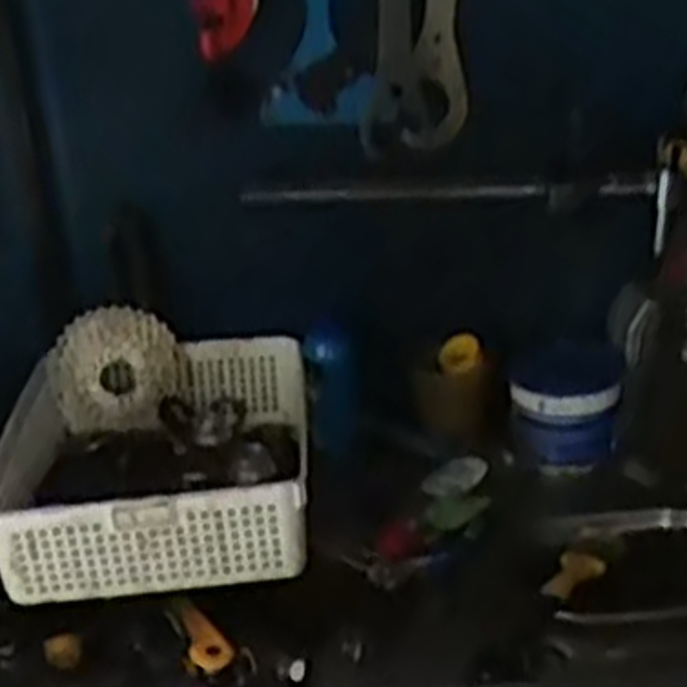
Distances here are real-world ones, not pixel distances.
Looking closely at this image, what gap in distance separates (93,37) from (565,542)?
0.58 metres

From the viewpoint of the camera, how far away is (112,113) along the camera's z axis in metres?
1.13

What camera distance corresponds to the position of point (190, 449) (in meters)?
1.15

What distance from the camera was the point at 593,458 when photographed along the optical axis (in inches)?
46.25

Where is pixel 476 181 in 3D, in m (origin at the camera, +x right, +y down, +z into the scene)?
(0.122, -0.147, 1.176)

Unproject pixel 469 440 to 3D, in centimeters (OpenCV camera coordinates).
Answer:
(11.8, 9.1, 117.8)

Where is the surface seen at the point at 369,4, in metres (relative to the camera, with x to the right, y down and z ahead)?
(0.022, -0.281, 1.093)

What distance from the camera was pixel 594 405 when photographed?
3.744ft

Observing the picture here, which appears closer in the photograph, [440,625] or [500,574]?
[440,625]

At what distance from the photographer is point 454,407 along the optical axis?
1175 millimetres

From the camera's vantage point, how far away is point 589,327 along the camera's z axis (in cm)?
123.5

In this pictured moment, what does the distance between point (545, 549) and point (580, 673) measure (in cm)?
13.6

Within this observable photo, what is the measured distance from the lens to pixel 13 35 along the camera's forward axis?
3.593 feet

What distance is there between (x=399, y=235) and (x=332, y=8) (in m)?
0.23

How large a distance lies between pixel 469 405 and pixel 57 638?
1.427 feet

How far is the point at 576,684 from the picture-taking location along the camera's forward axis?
2.960 feet

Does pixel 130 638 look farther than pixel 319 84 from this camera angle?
No

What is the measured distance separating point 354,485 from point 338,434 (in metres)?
0.05

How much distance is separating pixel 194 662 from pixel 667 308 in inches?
20.07

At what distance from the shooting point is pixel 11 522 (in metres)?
0.91
